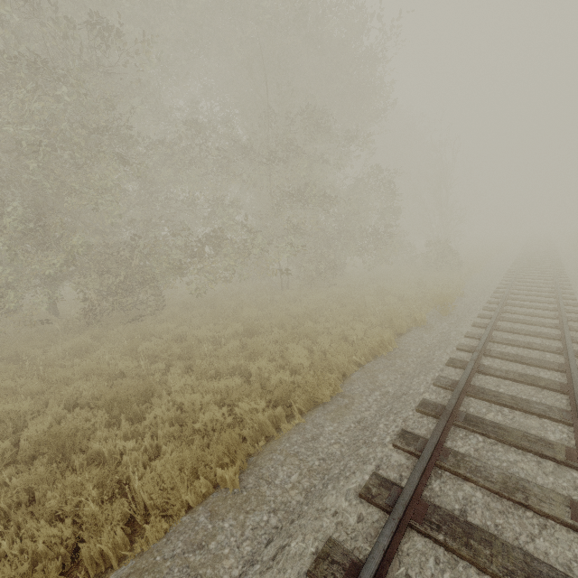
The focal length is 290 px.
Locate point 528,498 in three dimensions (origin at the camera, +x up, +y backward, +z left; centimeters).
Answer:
(-231, -319, -265)

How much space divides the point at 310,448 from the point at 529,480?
2.68 m

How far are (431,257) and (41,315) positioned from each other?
22.0 meters

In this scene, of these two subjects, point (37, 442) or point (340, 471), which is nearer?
point (340, 471)

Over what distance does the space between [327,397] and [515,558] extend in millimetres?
3231

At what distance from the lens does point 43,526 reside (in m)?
3.52

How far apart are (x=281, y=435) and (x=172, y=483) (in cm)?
172

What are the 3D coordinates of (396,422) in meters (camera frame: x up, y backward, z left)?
(-2.11, -4.58, -1.70)

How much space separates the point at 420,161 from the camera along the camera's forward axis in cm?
3466

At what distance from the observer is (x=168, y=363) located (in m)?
8.21

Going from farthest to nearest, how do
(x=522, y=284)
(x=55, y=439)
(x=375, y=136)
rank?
(x=375, y=136) → (x=522, y=284) → (x=55, y=439)

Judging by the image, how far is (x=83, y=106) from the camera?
859cm

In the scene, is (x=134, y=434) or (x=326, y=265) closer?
(x=134, y=434)

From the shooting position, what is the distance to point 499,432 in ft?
13.7

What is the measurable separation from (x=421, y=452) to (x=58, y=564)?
457 cm

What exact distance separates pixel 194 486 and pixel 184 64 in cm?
1631

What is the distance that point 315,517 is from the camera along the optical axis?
125 inches

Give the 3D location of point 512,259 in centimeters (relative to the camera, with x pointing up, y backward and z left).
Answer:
(215, -2120, -1640)

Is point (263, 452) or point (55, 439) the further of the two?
point (55, 439)

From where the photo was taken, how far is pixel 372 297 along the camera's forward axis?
41.9ft

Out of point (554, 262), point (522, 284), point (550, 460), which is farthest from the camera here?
point (554, 262)

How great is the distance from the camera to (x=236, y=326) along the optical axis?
9.79 meters

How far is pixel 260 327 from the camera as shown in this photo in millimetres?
10094
